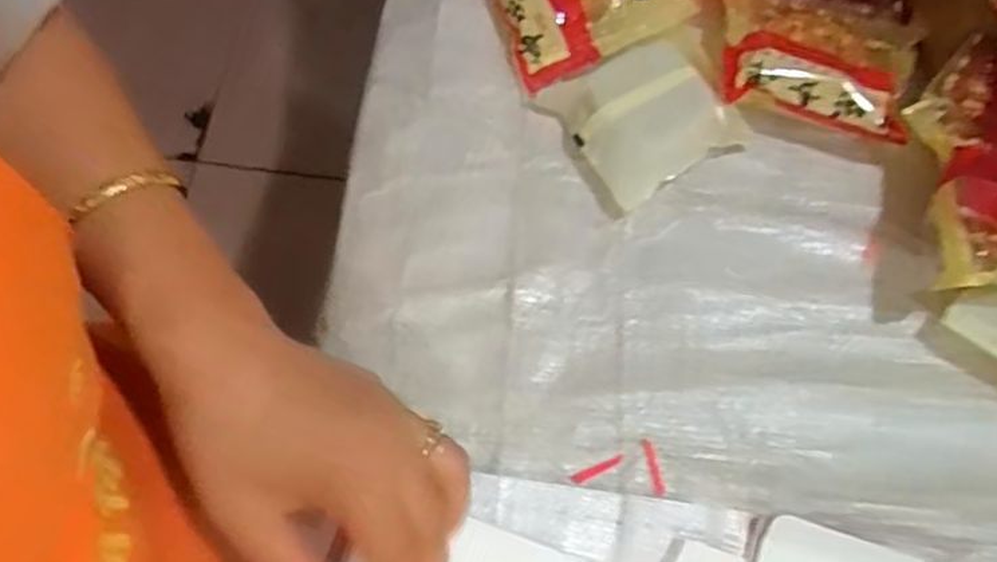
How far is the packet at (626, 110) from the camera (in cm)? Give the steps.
Edge pixels: (549, 116), (696, 28)
Actual size ≈ 10.0 cm
Apparent size = sqrt((696 - 549)^2 + (116 - 28)^2) = 171 px
Focal length ≈ 820 px
Distance = focal length * actual size / apparent size = 820 * 10.0 / 171 = 48.0 cm
